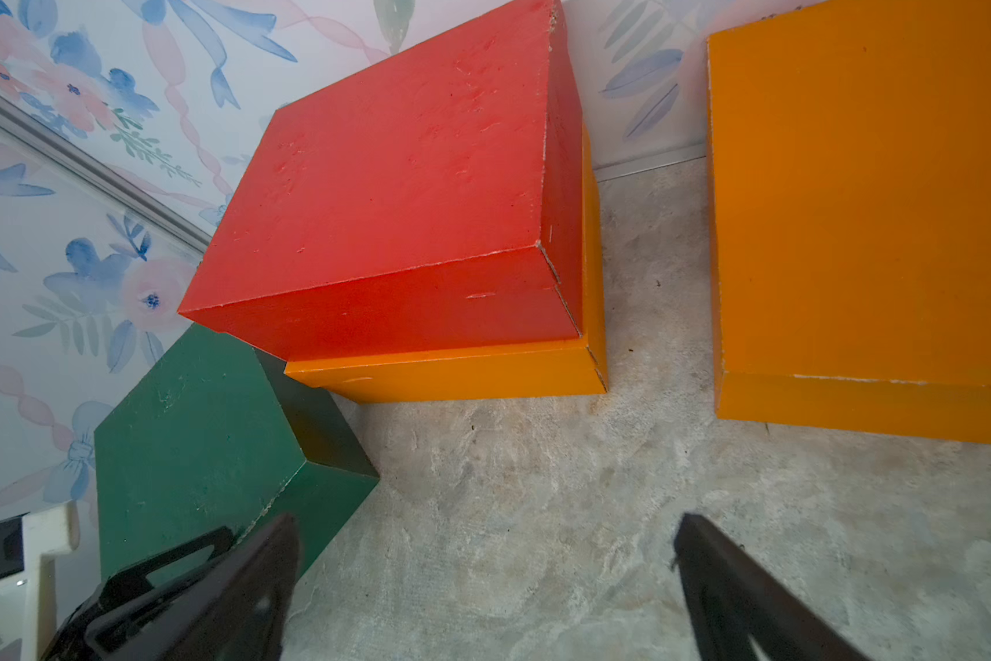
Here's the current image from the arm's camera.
**Question:** If this image were a map with north pointing up, which of the bottom orange shoebox at (563,367) or the red shoebox at (397,236) would lie further north?
**Answer:** The red shoebox

**Question:** From the camera's angle, does the bottom orange shoebox at (563,367) head right if it's pushed at the red shoebox at (397,236)?
**Answer:** No

**Question:** If this photo were turned upside down, which would then appear higher in it: the red shoebox at (397,236) or the bottom orange shoebox at (563,367)?
**Answer:** The bottom orange shoebox

**Question:** Reading the camera's view from left to right, is the gripper reached after the bottom orange shoebox at (563,367)?
**Answer:** No

